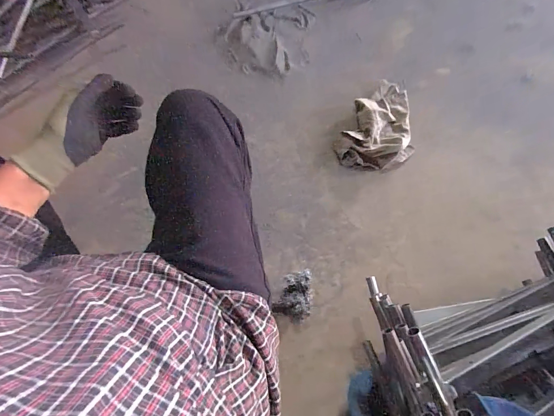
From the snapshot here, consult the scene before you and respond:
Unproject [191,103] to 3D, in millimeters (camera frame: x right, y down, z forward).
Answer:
(-139, -169, 510)

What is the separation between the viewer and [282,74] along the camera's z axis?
1139 millimetres

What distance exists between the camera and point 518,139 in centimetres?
105.0

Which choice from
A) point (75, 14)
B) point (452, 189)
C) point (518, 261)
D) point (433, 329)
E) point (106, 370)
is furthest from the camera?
point (75, 14)

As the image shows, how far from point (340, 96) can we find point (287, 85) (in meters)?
0.193

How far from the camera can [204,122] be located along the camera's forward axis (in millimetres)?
519

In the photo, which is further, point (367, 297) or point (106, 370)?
point (367, 297)

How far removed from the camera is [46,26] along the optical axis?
1378mm

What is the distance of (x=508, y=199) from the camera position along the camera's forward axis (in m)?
0.952

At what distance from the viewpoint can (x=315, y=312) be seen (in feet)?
2.758

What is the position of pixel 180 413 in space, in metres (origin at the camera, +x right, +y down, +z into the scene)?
(-0.060, 0.128, 0.196)

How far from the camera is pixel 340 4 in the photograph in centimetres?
127.4

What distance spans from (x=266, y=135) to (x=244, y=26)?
502mm

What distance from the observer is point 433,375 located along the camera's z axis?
0.456 m

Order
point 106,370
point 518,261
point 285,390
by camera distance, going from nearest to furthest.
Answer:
point 106,370 → point 285,390 → point 518,261

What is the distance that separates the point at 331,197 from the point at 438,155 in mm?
390

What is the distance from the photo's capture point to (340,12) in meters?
1.279

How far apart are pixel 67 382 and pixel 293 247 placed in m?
0.741

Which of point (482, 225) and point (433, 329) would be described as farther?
point (482, 225)

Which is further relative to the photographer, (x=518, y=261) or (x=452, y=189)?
(x=452, y=189)

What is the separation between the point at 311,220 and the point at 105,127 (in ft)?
1.993

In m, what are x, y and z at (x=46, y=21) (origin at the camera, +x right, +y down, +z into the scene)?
(-1.013, -0.817, 1.381)

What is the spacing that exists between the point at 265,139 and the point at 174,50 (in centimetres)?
56.4
